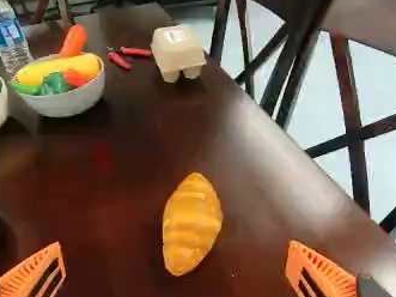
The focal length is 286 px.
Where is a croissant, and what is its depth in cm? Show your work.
Pixel: (190, 224)
Edge pixels: (162, 224), (221, 224)
Size in pixels = 221 − 162 = 59 px
True size ≈ 6.8 cm
Distance from the camera = focal length × true size ÷ size in pixels = 286 × 6.8 ÷ 59 = 33.0 cm
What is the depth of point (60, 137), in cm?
49.9
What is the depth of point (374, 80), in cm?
190.2
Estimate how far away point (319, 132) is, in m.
1.583
